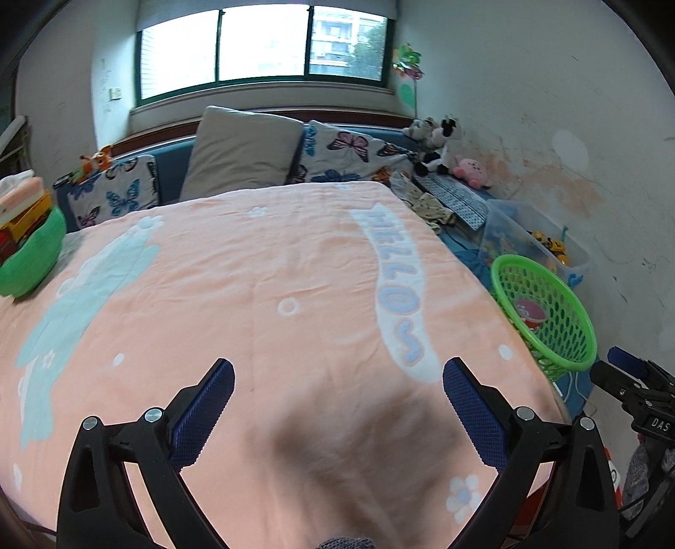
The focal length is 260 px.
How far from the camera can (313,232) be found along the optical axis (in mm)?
432

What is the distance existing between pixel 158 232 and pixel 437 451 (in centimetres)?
56.4

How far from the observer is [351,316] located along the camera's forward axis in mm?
303

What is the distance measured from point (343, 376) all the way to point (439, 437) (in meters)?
0.112

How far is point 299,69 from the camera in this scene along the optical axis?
1.465 metres

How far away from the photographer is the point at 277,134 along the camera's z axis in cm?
102.3

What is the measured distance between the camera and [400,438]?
0.650 ft

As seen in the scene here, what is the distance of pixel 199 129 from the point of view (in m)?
0.919

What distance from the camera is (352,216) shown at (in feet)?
1.611

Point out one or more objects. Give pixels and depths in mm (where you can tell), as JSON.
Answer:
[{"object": "green bowl", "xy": [30, 258]}, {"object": "peach blanket", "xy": [261, 295], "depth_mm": 316}]

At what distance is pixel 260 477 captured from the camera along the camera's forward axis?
163mm

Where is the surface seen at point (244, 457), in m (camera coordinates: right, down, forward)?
(-0.078, 0.143, 0.175)

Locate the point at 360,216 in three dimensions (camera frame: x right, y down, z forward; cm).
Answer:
(4.6, -13.8, 49.3)

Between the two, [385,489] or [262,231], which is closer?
[385,489]

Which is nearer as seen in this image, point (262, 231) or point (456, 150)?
point (262, 231)

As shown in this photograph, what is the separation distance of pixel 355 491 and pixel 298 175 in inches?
48.53

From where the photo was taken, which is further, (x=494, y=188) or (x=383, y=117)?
(x=383, y=117)

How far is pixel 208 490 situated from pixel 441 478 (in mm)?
199
